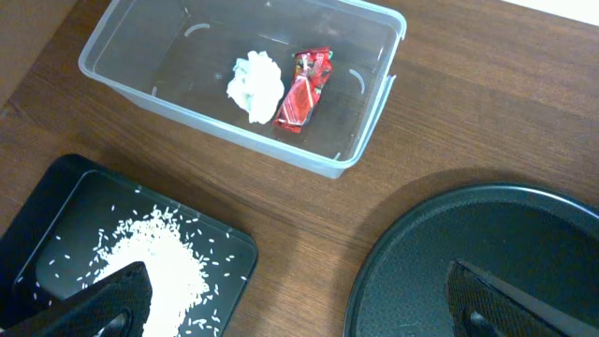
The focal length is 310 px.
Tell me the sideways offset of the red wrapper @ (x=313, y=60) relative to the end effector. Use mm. 17 mm right
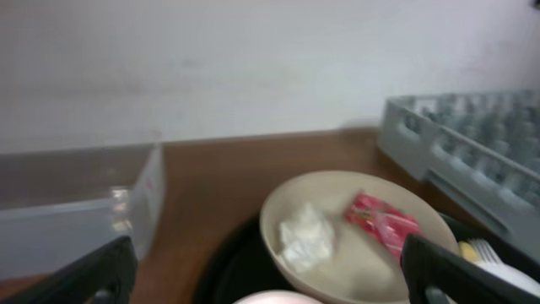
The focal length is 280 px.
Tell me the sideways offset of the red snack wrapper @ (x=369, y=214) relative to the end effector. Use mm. 127 mm right
